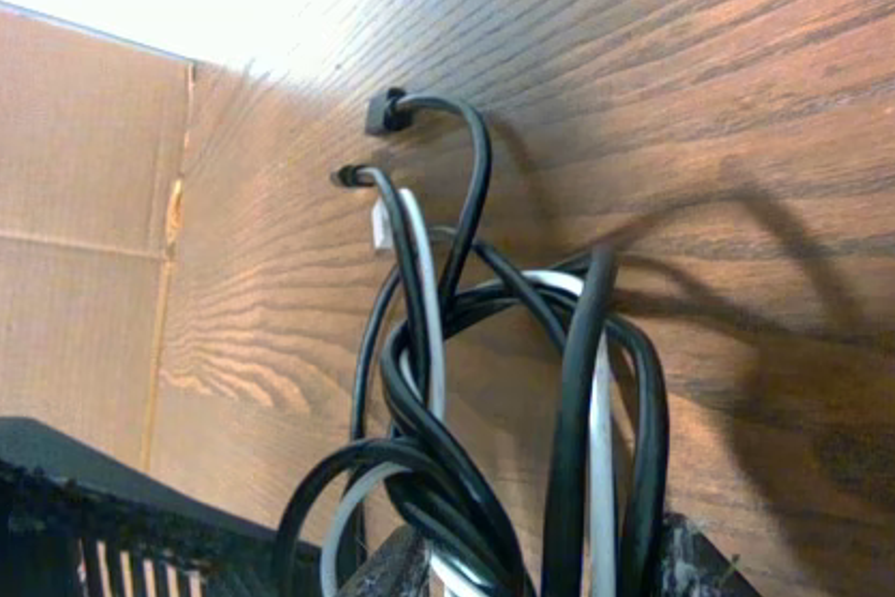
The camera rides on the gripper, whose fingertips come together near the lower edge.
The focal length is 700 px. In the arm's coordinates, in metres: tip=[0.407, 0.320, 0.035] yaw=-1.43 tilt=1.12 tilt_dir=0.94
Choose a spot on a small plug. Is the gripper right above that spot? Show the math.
Small plug: at (387, 121)
Where the gripper would land: (546, 590)
Gap right in the picture ≈ -0.131 m
Gap up in the picture ≈ 0.148 m
Picture right, in the arm's axes = (cos(yaw), sin(yaw)) = (cos(-1.43), sin(-1.43)) = (0.140, -0.990)
Picture up, in the arm's axes = (-sin(yaw), cos(yaw)) = (0.990, 0.140)
Move = gap right * picture right + gap up * picture up = -0.131 * (0.140, -0.990) + 0.148 * (0.990, 0.140) = (0.128, 0.150) m
Goal = tip + move = (0.407, 0.320) + (0.128, 0.150) = (0.535, 0.470) m
Length of the move = sqrt(0.128^2 + 0.150^2) = 0.197 m
Lined up (within 0.02 m)? 0.197 >= 0.02, so no
